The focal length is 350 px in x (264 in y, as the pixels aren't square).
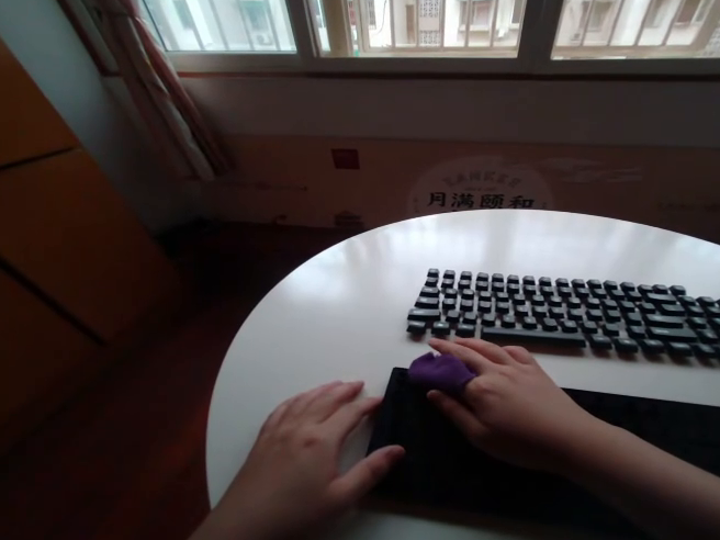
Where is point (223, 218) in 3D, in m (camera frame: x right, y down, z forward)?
(-0.591, -0.311, 1.670)

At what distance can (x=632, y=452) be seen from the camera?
21.5 cm

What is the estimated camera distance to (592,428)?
23.3 centimetres

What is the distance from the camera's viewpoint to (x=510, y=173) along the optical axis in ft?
4.02

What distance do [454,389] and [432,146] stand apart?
1.22 m

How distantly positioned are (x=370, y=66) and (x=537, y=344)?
1.27m

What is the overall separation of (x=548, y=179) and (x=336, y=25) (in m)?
0.98

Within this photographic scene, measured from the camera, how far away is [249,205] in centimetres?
171.6

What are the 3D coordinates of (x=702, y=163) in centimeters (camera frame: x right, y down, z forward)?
(112.6, -46.7, 96.5)

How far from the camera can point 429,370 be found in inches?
12.83

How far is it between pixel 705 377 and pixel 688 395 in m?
0.04

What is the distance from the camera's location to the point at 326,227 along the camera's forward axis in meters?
1.65

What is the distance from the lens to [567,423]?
0.24 meters

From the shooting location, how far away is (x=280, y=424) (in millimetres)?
309

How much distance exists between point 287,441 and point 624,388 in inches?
11.93

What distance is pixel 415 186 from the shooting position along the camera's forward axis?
1.38m

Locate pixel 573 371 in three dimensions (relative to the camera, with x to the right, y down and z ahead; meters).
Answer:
(0.216, 0.138, 0.334)
